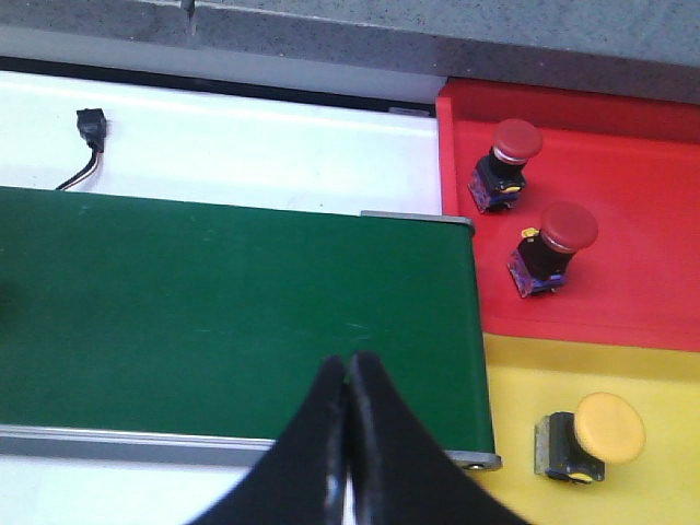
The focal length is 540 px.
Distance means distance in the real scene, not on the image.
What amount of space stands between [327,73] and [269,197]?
0.430ft

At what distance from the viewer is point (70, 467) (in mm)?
327

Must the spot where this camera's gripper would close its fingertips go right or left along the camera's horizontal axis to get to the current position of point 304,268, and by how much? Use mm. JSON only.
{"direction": "left", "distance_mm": 29}

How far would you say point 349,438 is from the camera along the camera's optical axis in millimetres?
87

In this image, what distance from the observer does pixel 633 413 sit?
0.295 meters

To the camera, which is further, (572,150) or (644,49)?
(572,150)

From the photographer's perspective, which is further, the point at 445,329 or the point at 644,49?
the point at 644,49

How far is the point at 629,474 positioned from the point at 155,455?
0.295 metres

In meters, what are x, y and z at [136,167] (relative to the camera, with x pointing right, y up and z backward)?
(-0.175, 0.069, -0.451)

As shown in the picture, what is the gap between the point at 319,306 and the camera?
12.70 inches

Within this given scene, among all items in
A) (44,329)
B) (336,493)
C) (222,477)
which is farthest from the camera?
(222,477)

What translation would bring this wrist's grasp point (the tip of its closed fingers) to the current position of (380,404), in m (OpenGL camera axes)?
(0.003, 0.006, 0.027)

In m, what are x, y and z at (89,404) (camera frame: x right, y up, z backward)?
(-0.133, -0.079, -0.281)

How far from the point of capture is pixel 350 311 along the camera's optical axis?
1.061 feet

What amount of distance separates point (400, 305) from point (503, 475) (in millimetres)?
128

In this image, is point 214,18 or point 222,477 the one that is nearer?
point 222,477

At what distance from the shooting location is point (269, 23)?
429mm

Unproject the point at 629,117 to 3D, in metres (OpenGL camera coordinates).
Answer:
(0.257, 0.121, -0.493)

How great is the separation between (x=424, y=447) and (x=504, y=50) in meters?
0.423

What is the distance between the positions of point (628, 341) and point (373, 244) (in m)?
0.185

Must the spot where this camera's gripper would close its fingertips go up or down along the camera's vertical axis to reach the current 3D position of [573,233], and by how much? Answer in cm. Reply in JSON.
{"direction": "up", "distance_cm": 4.3}

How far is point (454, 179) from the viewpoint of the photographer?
1.421 ft

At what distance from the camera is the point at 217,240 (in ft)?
1.116

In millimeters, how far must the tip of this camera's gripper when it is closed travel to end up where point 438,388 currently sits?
197

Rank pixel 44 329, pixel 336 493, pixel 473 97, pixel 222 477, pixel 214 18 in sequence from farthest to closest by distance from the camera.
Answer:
pixel 473 97, pixel 214 18, pixel 222 477, pixel 44 329, pixel 336 493

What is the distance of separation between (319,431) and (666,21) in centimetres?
52.4

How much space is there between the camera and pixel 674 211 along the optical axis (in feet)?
1.547
